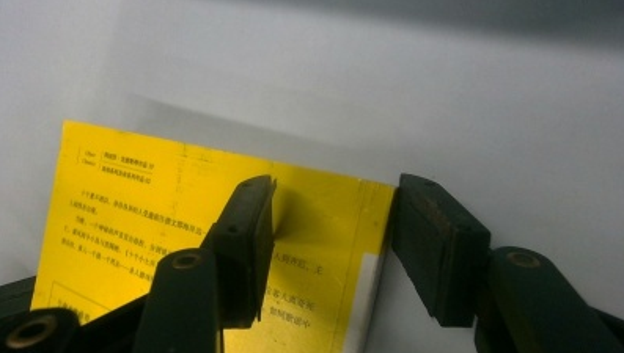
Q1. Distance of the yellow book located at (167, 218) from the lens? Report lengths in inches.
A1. 4.6 inches

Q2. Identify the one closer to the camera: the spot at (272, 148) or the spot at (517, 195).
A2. The spot at (517, 195)

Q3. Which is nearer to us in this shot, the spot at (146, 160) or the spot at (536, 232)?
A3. The spot at (536, 232)

